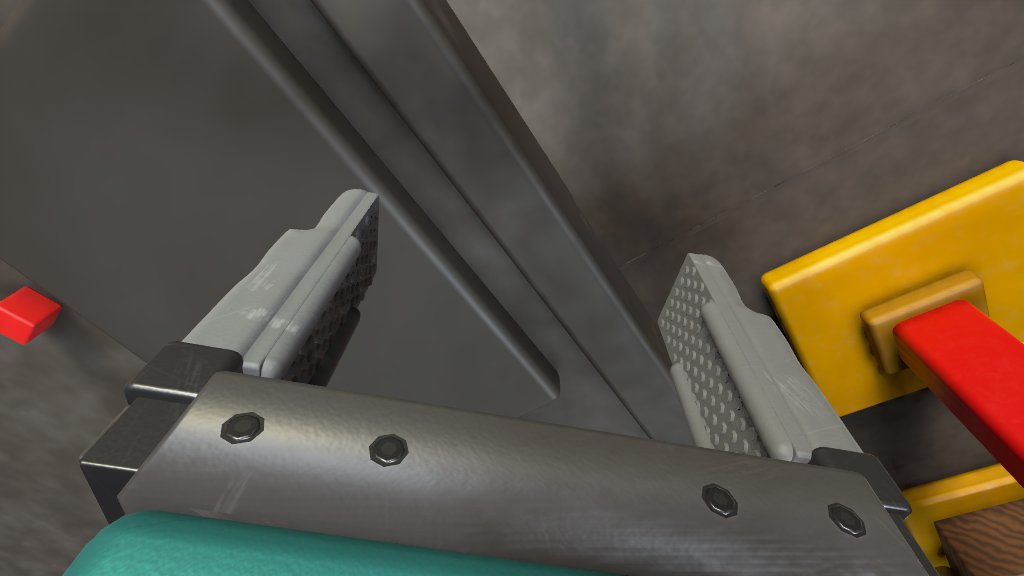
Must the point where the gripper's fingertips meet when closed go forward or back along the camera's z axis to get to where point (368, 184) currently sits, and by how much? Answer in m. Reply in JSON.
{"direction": "forward", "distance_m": 0.200}

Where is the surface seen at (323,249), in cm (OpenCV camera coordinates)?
(-4.4, -0.9, 11.1)

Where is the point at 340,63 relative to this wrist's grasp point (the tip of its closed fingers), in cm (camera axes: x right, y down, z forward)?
(-12.8, -15.3, 19.1)

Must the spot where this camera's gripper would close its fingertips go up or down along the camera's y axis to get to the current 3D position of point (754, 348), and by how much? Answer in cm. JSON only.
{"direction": "down", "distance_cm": 2.2}

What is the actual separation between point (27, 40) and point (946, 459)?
2.81 metres

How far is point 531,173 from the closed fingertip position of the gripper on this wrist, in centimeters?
21.5

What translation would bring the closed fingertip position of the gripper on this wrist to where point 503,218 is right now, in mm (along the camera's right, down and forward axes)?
(-12, -46, 220)

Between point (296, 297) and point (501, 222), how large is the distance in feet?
0.94

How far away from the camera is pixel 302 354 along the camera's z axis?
10.0 cm

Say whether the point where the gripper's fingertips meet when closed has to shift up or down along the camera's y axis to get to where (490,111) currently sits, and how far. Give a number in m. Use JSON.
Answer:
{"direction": "up", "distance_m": 0.113}

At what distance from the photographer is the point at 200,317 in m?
0.43

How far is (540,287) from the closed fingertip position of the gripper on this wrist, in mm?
255

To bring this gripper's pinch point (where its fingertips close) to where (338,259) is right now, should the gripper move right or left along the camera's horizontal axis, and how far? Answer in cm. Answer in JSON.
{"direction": "left", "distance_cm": 4.5}

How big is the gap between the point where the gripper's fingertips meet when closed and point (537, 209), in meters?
0.22

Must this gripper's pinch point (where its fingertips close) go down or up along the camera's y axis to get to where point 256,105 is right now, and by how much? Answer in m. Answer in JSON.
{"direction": "up", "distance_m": 0.115}

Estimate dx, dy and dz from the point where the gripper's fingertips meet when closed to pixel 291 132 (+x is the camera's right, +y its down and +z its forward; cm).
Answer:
(-15.8, -10.0, 18.0)

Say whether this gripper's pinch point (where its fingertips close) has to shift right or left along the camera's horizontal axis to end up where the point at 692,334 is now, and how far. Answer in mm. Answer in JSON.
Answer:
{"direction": "right", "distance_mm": 46}

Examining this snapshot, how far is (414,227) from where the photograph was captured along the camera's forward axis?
375 millimetres

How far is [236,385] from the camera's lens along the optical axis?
0.208ft

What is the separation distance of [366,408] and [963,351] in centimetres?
170.2
